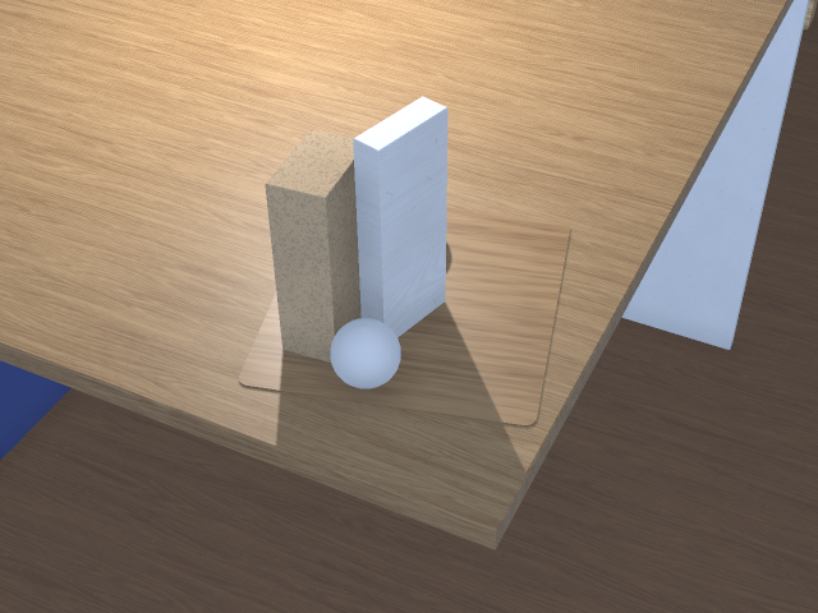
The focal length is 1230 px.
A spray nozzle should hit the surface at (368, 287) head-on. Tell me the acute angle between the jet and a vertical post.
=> 90°
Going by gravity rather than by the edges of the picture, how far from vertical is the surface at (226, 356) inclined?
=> 90°
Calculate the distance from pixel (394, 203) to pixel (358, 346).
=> 13.5 centimeters
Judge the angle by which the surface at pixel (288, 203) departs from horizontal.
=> 90°
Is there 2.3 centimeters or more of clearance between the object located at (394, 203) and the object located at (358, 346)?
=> No
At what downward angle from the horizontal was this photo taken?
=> 41°
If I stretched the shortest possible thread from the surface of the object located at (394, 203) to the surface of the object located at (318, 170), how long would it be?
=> 0.5 centimeters
